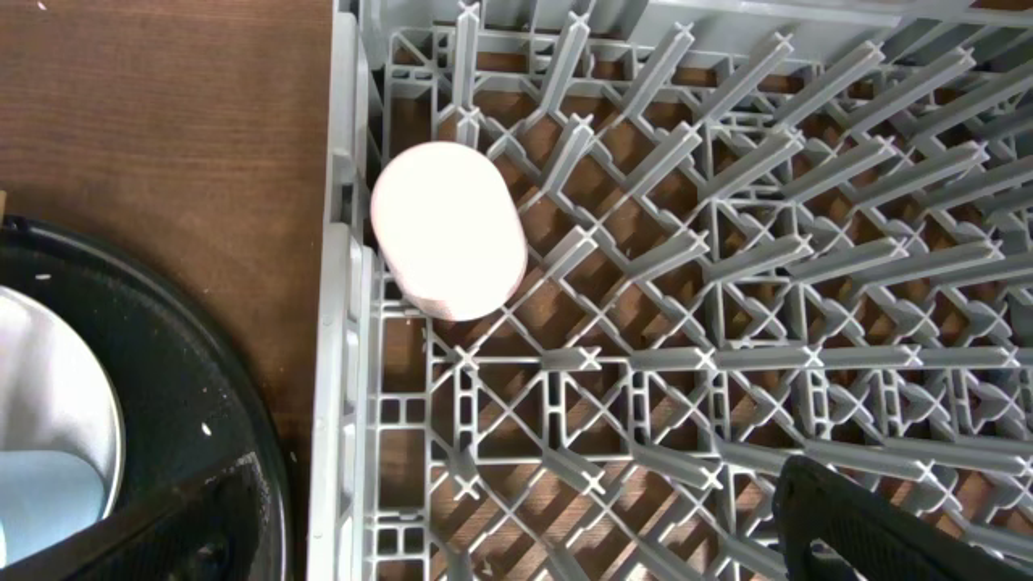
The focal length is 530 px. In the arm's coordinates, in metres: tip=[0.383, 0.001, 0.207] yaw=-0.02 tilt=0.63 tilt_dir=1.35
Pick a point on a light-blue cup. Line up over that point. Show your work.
Light-blue cup: at (52, 486)
Where the gripper would land: (461, 420)
Gap right in the image ≈ -0.187 m
Gap up in the image ≈ -0.029 m
Image right, in the arm's axes = (cos(yaw), sin(yaw)) = (cos(-0.02), sin(-0.02)) = (1.000, -0.020)
Image up, in the arm's axes = (-sin(yaw), cos(yaw)) = (0.020, 1.000)
Move = gap right · image right + gap up · image up = -0.187 · (1.000, -0.020) + (-0.029) · (0.020, 1.000) = (-0.188, -0.025) m
Target = tip + move = (0.383, 0.001) + (-0.188, -0.025) = (0.195, -0.024) m
Distance to move = √((-0.188)² + (-0.025)²) = 0.190 m
Already lined up (within 0.02 m)? 0.190 ≥ 0.02, so no
